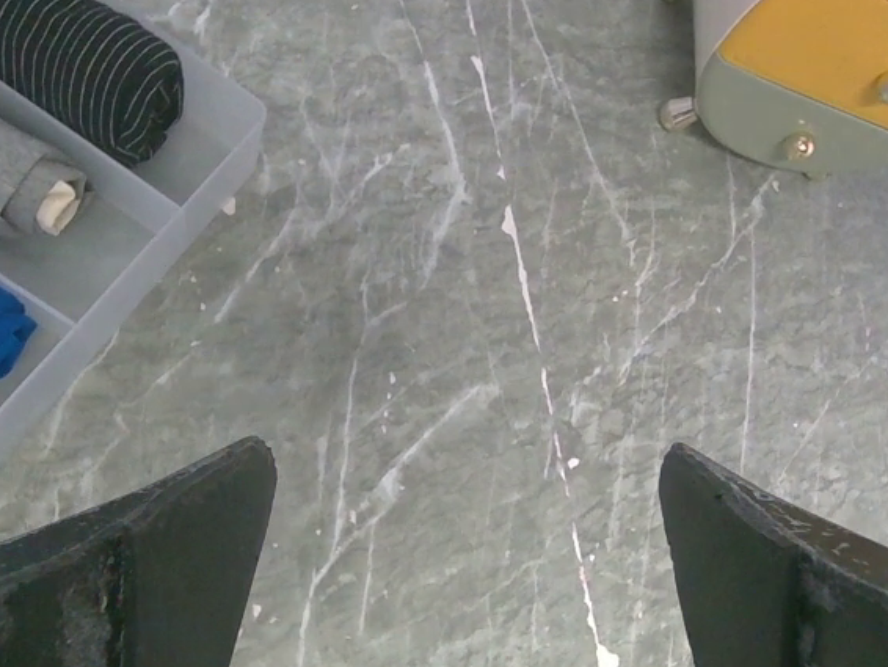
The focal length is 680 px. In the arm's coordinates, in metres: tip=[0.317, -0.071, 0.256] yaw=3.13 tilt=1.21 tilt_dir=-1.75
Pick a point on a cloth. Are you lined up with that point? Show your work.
Cloth: pixel (69, 52)
Going straight down, the gripper lands at: (298, 520)
Gap right in the picture ≈ -0.130 m
Gap up in the picture ≈ 0.200 m
Picture right, in the arm's axes = (cos(yaw), sin(yaw)) = (cos(3.13), sin(3.13)) = (-1.000, 0.012)
Picture up, in the arm's axes = (-sin(yaw), cos(yaw)) = (-0.012, -1.000)
Move = gap right * picture right + gap up * picture up = -0.130 * (-1.000, 0.012) + 0.200 * (-0.012, -1.000) = (0.128, -0.202) m
Goal = tip + move = (0.317, -0.071) + (0.128, -0.202) = (0.445, -0.273) m
Length of the move = sqrt(0.128^2 + (-0.202)^2) = 0.239 m
Lined up (within 0.02 m)? 0.239 >= 0.02, so no
